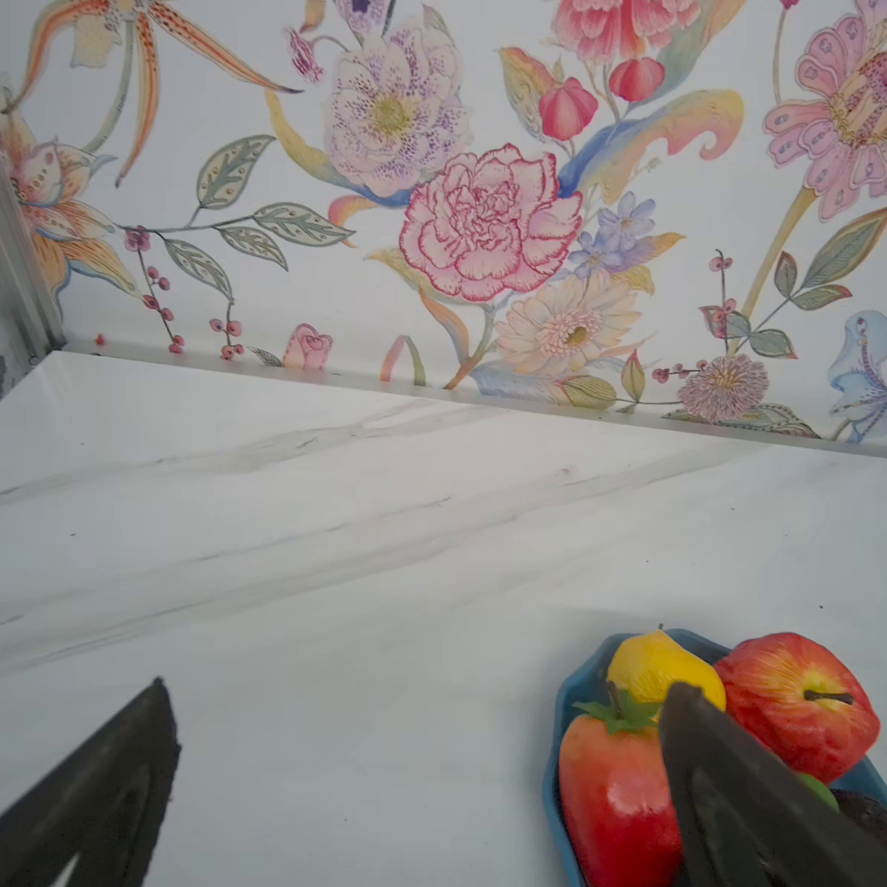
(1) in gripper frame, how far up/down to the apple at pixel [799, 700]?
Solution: Down by 13.2 cm.
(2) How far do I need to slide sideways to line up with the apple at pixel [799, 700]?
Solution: Right by 18.6 cm.
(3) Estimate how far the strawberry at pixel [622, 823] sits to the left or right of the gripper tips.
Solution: Right by 8.7 cm.
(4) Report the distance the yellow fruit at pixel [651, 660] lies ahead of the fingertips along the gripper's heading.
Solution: 12.1 cm.
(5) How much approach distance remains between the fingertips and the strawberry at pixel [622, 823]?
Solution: 5.8 cm.
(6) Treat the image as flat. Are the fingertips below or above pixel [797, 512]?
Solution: Below.
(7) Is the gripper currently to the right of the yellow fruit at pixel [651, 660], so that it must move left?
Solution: Nope.
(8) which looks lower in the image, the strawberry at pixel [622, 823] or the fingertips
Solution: The strawberry at pixel [622, 823].
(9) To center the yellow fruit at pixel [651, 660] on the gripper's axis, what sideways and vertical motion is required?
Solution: Right by 12.2 cm, down by 13.1 cm.
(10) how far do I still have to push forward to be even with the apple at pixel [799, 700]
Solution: 9.9 cm.
